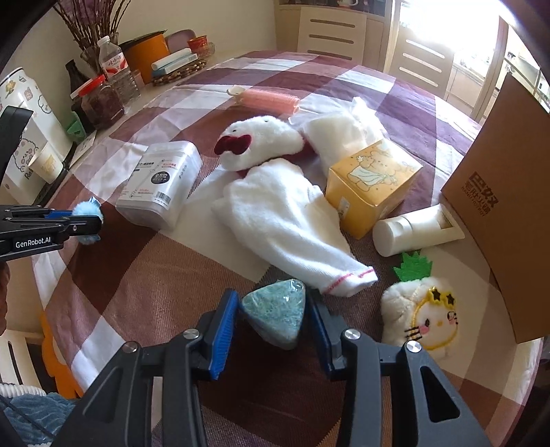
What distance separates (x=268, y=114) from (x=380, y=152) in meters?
0.172

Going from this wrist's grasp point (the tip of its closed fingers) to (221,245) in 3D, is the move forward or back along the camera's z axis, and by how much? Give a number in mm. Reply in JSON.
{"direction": "forward", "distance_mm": 43}

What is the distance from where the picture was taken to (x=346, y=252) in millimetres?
136

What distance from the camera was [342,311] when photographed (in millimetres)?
142

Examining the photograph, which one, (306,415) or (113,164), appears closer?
(306,415)

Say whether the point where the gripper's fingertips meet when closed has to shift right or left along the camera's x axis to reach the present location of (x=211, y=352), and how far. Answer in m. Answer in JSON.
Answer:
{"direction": "left", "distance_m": 0.023}

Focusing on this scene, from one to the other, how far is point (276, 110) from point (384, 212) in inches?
7.88

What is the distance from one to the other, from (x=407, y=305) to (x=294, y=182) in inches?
4.65

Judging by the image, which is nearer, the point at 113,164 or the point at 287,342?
the point at 287,342

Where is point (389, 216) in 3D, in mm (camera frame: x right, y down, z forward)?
(111, -20, 174)

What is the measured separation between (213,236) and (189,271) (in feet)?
0.120

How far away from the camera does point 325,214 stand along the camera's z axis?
15.1 cm

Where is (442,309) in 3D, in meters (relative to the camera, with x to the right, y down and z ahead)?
(0.115, 0.048, 0.101)

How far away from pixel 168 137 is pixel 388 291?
1.055ft

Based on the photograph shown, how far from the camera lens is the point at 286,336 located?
98mm

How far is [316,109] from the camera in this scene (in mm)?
261

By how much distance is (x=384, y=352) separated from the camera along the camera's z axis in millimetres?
67

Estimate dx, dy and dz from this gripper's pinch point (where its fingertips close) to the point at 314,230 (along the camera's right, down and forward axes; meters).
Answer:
(0.027, -0.041, 0.007)

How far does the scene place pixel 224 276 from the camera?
0.160 metres

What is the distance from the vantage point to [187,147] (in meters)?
0.180

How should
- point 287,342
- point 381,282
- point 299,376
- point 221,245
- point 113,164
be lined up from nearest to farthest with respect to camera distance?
point 287,342
point 299,376
point 381,282
point 221,245
point 113,164

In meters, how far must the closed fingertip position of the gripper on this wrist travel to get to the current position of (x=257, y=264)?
0.038

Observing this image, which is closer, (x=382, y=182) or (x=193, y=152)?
(x=382, y=182)

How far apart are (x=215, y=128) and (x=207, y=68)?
362 mm

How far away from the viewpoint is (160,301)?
0.153 metres

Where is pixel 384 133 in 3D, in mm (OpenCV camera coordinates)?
(137, -125, 205)

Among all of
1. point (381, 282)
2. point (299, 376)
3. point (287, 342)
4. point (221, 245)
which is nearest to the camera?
point (287, 342)
